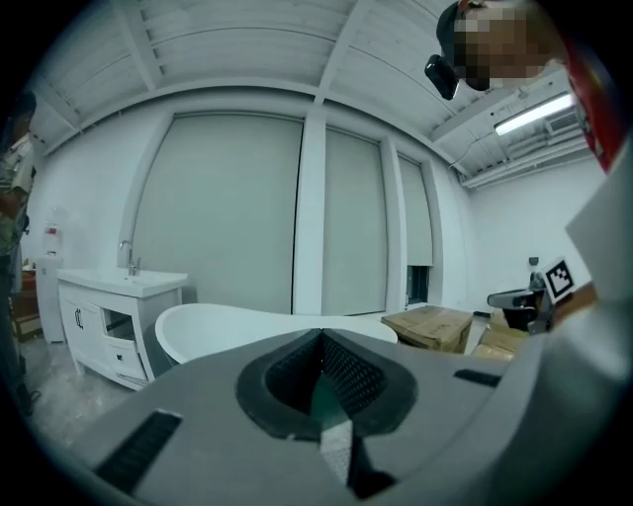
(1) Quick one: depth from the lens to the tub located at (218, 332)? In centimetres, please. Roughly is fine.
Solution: 71
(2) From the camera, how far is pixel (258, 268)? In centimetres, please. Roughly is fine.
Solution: 117
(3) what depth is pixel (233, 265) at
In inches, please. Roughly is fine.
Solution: 44
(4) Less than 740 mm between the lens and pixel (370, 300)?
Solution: no
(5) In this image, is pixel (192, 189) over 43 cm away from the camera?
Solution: yes
